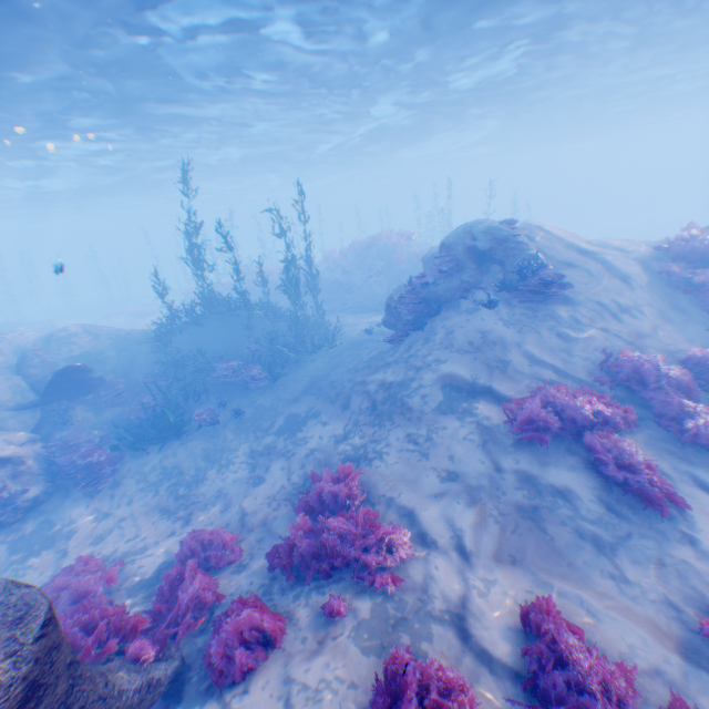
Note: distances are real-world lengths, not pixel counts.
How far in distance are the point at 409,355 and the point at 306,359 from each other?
245 inches

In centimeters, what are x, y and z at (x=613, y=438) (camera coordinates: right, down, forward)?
(485, 157, 665)

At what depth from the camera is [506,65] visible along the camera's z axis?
20.6m

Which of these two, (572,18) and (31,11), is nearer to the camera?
(31,11)

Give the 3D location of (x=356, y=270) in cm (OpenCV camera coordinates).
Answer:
(12, -585, 2480)

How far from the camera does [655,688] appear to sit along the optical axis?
13.6 feet

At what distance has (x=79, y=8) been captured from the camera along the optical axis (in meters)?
11.0

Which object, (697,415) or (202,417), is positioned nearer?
(697,415)

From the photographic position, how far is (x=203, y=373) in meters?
15.4

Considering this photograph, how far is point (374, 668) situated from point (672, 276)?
13025 mm

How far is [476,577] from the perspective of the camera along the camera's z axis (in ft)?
18.3

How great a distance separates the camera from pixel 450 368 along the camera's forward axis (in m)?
9.77

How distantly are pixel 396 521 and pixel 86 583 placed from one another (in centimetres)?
629

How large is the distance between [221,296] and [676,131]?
81.1 meters

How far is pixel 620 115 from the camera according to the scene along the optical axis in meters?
39.6

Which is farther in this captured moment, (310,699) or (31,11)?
(31,11)

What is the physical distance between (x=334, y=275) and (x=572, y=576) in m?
22.0

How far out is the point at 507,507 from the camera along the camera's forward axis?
6.48 meters

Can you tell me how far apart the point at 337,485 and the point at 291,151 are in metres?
34.0

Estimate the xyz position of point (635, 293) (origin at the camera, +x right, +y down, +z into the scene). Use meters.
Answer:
(8.34, -1.83, 10.52)

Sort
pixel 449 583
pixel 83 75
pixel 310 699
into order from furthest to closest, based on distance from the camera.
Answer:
pixel 83 75 → pixel 449 583 → pixel 310 699

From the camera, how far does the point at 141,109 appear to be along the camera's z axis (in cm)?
1898

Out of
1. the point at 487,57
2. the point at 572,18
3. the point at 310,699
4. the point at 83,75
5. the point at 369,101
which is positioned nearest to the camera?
the point at 310,699
